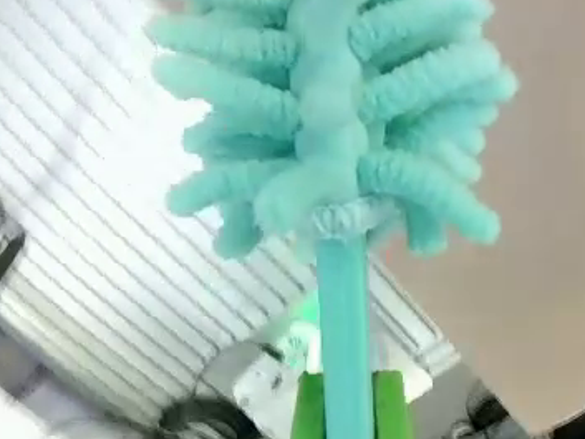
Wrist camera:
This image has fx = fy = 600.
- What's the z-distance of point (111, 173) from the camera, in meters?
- 0.69 m
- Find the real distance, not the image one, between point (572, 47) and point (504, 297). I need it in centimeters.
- 26 cm
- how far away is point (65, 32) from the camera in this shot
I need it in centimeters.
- 61 cm
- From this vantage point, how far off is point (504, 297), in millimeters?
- 585 mm
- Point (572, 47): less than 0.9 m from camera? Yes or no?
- yes
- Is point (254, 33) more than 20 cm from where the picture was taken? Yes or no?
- no
